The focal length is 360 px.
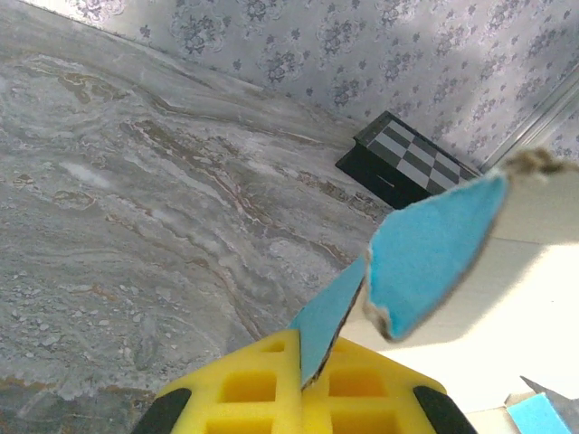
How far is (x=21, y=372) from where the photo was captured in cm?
14.6

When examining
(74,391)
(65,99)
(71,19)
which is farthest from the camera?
(71,19)

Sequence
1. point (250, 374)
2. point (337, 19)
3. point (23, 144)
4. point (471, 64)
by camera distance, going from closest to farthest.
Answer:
point (250, 374), point (23, 144), point (337, 19), point (471, 64)

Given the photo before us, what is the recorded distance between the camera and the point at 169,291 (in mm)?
204

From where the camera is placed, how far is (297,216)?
0.32 metres

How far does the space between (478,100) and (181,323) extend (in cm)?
65.8

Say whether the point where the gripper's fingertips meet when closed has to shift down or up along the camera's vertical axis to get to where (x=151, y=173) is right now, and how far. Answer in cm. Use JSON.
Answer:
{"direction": "up", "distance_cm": 6.9}

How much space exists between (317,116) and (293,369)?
47.8 cm

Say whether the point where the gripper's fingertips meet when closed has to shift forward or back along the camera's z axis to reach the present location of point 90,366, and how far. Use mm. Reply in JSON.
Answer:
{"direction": "forward", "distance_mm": 66}

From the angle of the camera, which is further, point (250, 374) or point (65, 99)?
point (65, 99)

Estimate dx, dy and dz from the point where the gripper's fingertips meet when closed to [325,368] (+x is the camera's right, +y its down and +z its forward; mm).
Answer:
(5, -5, -23)

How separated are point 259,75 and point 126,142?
267 millimetres

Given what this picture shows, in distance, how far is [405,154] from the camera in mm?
443

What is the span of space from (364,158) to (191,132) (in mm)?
190

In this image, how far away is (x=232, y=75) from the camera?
1.575ft

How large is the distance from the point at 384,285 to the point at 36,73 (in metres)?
0.34

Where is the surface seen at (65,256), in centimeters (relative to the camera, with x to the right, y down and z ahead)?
(-12.4, 2.1, 19.0)

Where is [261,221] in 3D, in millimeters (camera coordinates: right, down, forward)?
(-27, 4, 287)

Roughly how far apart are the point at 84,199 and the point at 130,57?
9.16 inches

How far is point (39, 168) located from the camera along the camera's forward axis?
223 millimetres

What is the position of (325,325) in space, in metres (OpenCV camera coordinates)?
(0.007, 0.024, 0.079)

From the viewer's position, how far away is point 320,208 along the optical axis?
342 millimetres

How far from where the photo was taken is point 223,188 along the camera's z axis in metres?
0.30

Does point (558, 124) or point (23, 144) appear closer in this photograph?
point (23, 144)

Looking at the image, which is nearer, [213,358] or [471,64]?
[213,358]

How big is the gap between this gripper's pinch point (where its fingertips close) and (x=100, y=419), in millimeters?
110

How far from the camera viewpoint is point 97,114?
0.945ft
